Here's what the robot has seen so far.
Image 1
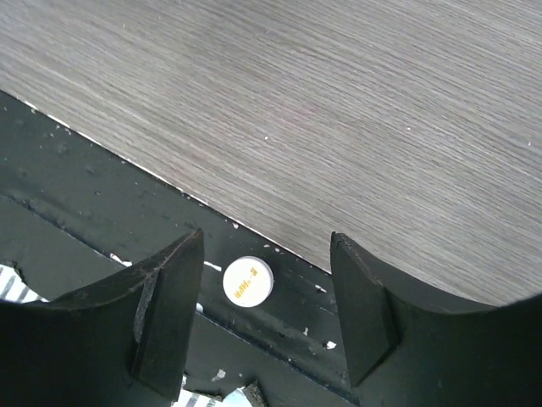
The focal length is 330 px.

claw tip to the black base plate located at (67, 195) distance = 157 mm
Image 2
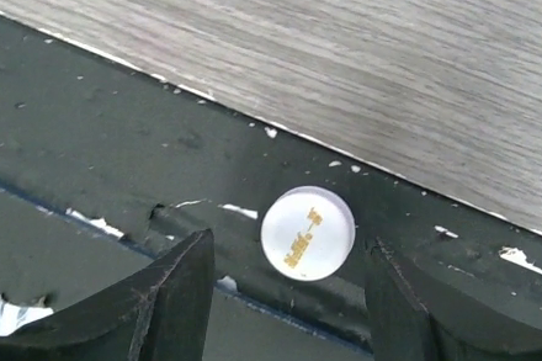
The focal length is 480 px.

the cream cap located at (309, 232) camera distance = 155 mm
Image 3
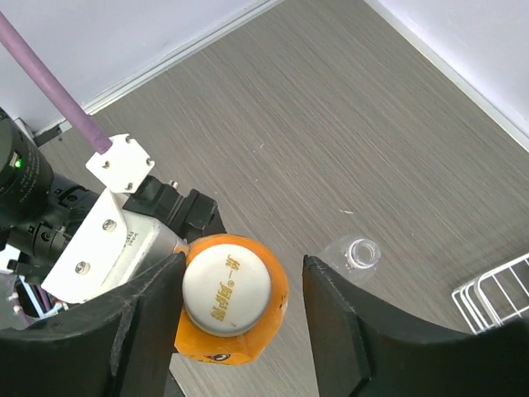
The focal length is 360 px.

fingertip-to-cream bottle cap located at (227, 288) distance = 16 mm
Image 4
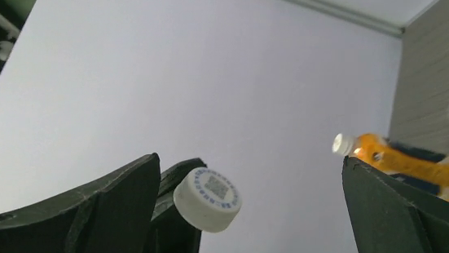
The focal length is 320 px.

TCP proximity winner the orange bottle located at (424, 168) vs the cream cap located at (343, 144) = The cream cap
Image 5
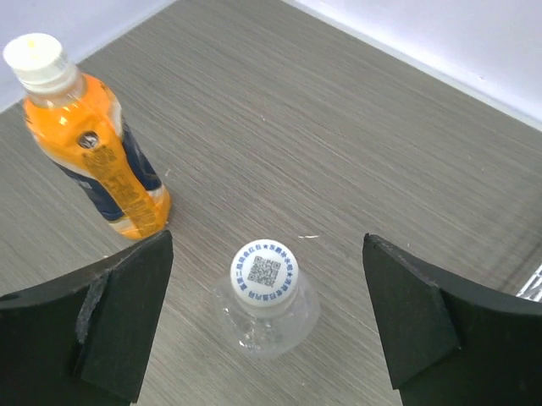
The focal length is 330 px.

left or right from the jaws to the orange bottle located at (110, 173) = Left
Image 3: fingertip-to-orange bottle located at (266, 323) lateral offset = Right: 12 mm
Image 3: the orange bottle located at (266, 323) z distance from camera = 151 mm
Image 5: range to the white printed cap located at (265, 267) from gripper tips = 15 mm
